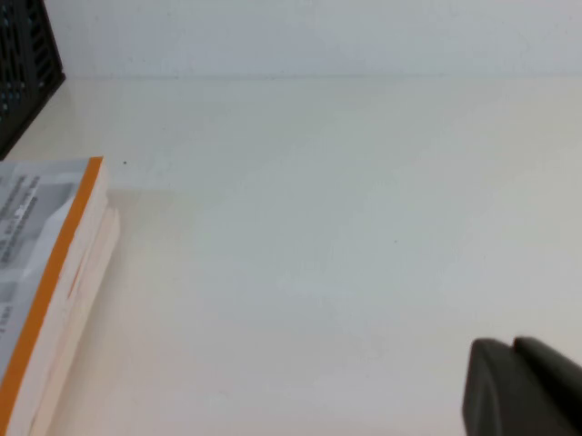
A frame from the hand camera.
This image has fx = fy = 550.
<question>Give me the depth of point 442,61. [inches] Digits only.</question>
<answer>22.1</answer>
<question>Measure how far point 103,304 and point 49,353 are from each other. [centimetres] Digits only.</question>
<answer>7.5</answer>
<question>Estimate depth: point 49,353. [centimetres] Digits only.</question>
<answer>26.4</answer>
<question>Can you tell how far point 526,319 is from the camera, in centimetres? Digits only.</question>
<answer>32.4</answer>
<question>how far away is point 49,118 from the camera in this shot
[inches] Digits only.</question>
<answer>20.4</answer>
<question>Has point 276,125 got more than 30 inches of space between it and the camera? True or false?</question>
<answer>False.</answer>
